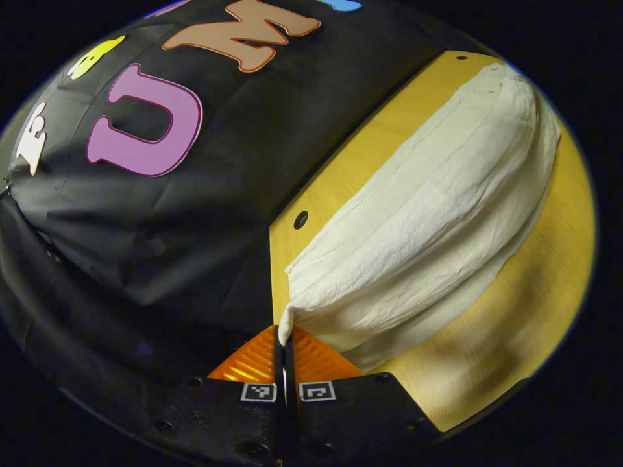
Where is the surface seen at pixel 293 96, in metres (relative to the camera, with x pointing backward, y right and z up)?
(-0.377, -0.028, 0.354)

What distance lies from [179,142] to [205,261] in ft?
1.288

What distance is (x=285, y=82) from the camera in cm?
34.4

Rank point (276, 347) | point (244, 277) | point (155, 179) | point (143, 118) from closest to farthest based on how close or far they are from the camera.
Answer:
point (276, 347)
point (143, 118)
point (155, 179)
point (244, 277)

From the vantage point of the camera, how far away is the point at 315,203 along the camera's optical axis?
1.650 feet

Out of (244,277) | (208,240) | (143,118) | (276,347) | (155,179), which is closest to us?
(276,347)

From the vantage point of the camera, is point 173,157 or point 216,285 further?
point 216,285

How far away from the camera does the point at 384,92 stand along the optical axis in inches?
16.72

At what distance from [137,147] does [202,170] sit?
0.591 feet

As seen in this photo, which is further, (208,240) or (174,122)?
(208,240)

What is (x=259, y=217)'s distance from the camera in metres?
0.586

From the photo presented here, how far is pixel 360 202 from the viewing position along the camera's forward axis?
14.32 inches

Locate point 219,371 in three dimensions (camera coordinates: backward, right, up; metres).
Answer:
(-0.069, -0.041, -0.074)

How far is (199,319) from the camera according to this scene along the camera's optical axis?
1.935 feet

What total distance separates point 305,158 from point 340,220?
23.4 cm

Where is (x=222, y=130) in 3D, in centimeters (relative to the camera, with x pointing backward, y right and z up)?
(-36.9, -18.5, 25.7)

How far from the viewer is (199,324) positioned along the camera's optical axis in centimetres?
58.1

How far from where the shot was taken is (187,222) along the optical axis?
476mm

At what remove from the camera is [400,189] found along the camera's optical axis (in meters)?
0.300

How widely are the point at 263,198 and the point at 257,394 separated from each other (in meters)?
0.530

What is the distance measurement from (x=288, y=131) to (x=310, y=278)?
0.375 metres

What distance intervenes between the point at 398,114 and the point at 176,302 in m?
0.887
